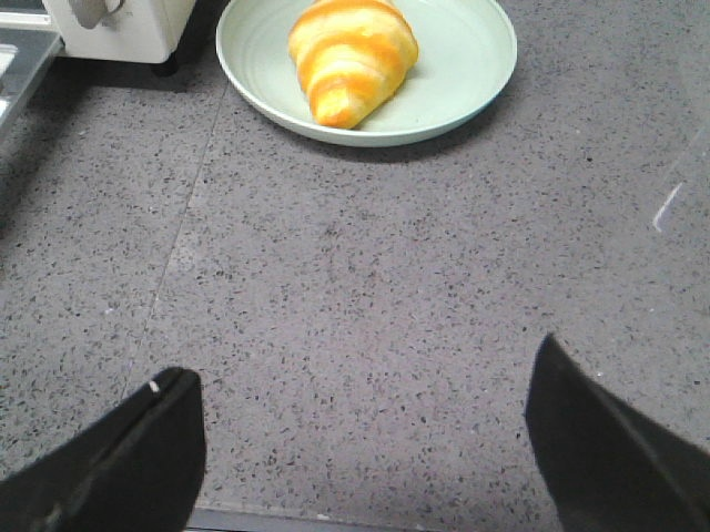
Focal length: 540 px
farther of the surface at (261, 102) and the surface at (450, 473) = surface at (261, 102)
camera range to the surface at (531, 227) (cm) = 31
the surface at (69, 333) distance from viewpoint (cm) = 27
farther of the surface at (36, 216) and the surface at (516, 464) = surface at (36, 216)
